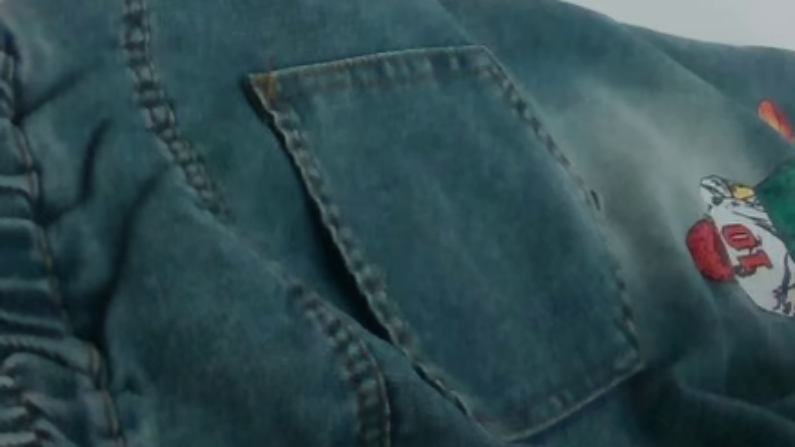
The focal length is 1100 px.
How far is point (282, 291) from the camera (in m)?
0.250
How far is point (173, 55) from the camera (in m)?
0.292
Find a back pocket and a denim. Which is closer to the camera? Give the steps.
Back pocket: at (458, 217), depth ~ 32.8 cm
Denim: at (236, 257), depth ~ 25.2 cm
Depths: 25.2 < 32.8
Closer: denim
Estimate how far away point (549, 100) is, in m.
0.390
